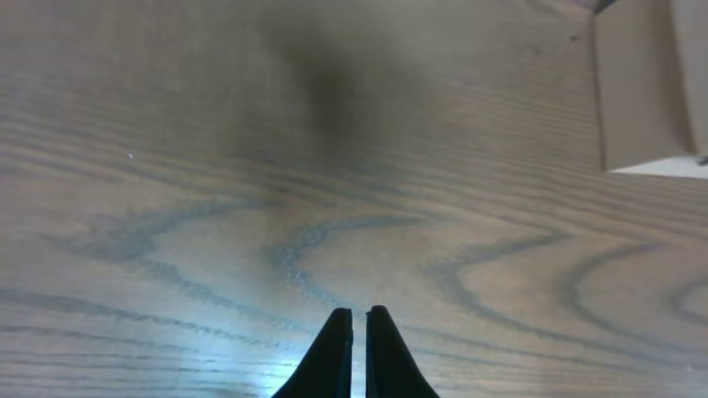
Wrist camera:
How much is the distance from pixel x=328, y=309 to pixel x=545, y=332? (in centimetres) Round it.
Straight-line distance, pixel x=328, y=309 to pixel x=545, y=332: 16 centimeters.
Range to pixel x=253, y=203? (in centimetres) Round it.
From the viewpoint of this photo, pixel x=253, y=203 is 23 centimeters away.
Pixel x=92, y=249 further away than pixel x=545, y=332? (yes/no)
no
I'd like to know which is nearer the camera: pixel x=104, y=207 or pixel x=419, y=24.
Between pixel x=104, y=207 and pixel x=419, y=24, the one closer to the camera is pixel x=104, y=207.
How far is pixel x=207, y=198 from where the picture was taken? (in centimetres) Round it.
From the viewpoint of this photo, pixel x=207, y=198 is 22 centimeters away.
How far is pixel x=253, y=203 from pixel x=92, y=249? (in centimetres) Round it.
In the real scene, pixel x=253, y=203 and pixel x=92, y=249 are separated by 9 centimeters, point to point.
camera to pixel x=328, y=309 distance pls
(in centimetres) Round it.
From the viewpoint of this photo, pixel x=328, y=309 is 23 centimeters away.
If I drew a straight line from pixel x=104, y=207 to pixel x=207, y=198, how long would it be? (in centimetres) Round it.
The direct distance between pixel x=104, y=207 and pixel x=207, y=198 works out to 6 centimeters.
